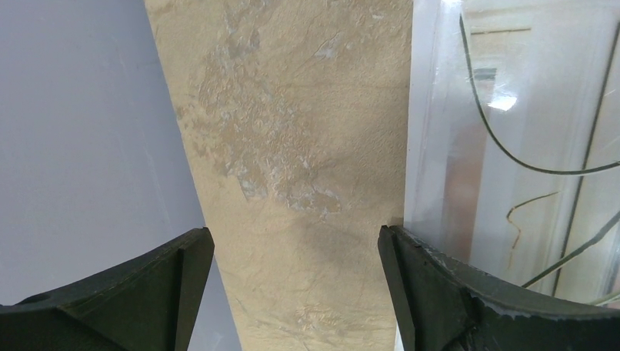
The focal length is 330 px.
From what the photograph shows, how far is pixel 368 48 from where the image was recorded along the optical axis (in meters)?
0.13

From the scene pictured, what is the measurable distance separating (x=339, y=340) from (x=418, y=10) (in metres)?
0.17

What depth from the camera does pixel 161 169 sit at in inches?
10.06

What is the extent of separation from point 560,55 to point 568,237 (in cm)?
5.9

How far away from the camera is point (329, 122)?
155mm

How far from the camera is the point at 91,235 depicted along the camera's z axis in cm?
21.8

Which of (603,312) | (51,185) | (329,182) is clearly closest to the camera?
(603,312)

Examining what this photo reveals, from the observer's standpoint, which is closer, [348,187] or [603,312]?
[603,312]

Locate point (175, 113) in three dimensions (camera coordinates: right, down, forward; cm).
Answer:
(-9.1, -4.2, 22.5)

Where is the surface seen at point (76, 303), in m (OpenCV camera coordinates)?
(-0.047, 0.026, 0.066)

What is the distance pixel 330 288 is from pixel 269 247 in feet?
0.15

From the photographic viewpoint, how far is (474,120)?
117mm

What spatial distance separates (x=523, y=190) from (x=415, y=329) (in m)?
0.06

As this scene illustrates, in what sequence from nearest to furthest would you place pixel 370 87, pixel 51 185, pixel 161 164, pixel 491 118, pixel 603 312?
pixel 603 312
pixel 491 118
pixel 370 87
pixel 51 185
pixel 161 164

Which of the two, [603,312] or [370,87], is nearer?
[603,312]

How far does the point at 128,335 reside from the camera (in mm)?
82

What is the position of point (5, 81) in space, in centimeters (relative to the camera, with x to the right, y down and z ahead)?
(-17.3, -5.3, 18.9)

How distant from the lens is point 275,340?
0.750 ft

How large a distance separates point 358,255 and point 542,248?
0.257ft

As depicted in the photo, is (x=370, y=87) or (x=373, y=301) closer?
(x=370, y=87)

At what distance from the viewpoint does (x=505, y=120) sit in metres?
0.11

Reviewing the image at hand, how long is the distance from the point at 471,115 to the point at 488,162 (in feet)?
0.06

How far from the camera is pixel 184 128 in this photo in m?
0.22
